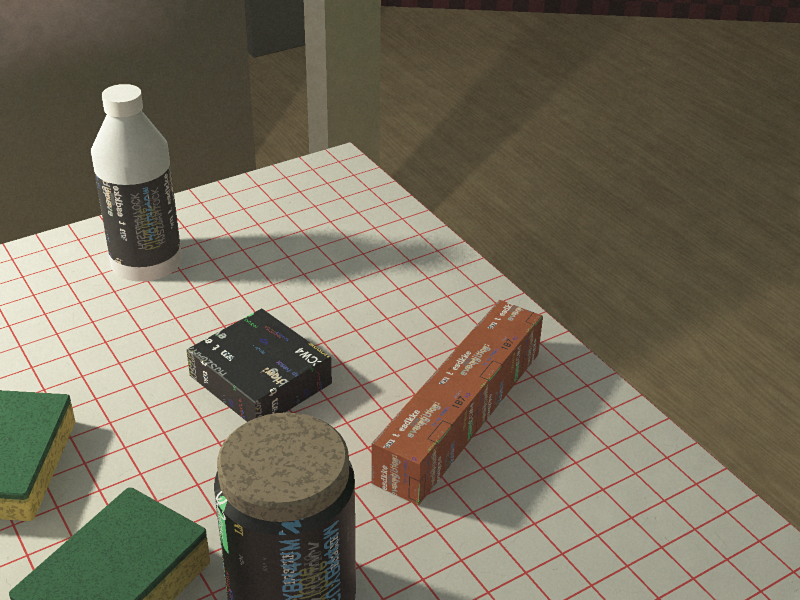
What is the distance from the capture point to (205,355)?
0.84 m

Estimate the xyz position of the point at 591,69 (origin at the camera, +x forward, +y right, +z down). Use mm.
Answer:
(3371, 574, -690)

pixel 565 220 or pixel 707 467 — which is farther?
pixel 565 220

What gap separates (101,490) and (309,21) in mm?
1580

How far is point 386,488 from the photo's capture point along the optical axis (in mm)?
768

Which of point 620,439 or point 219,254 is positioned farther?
point 219,254

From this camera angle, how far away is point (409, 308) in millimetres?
930

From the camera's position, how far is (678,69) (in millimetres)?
3381

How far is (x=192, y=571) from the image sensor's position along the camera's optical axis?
701 mm

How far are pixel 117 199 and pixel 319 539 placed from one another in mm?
402

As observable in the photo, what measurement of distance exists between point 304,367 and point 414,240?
0.734 ft

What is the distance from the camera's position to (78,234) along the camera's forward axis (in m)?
1.01

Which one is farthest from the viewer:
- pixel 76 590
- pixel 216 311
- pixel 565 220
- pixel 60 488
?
pixel 565 220

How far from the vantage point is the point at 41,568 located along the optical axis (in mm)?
673

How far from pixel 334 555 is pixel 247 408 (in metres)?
0.20

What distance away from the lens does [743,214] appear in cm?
275.9

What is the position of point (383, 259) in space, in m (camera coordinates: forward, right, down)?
(0.984, -0.014, -0.035)
